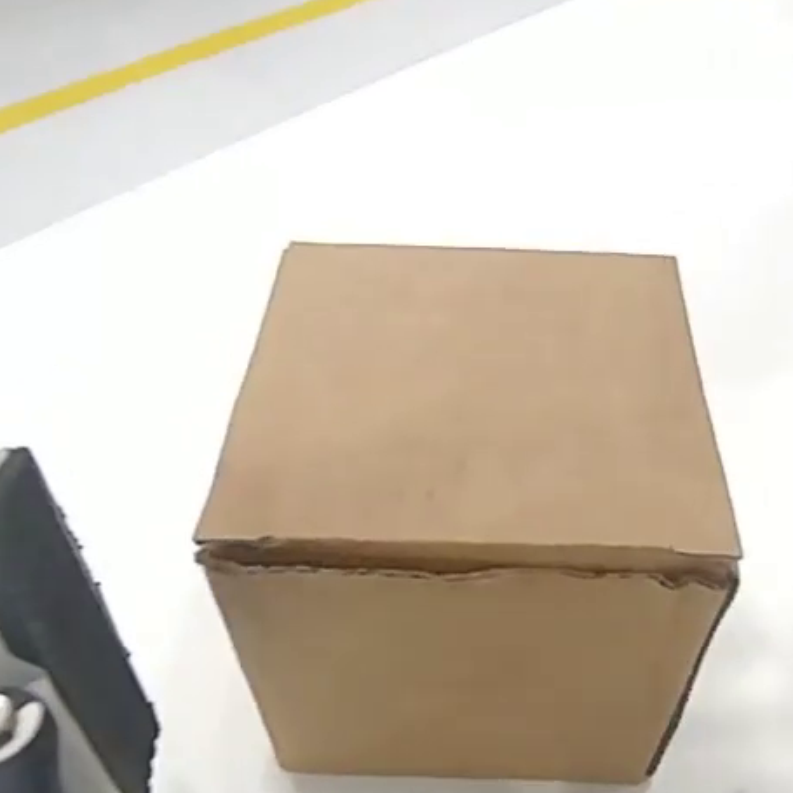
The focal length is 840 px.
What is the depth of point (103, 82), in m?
1.755
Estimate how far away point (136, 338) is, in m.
0.275
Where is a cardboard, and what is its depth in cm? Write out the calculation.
Pixel: (464, 534)
Edge pixels: (205, 503), (735, 524)
Size in the image = √((735 - 205)² + (524 - 503)²) = 530 px
Physical size ≈ 8.0 cm
Depth = focal length · physical size / size in the image = 840 · 8.0 / 530 = 12.7 cm
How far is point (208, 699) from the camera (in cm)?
19.5
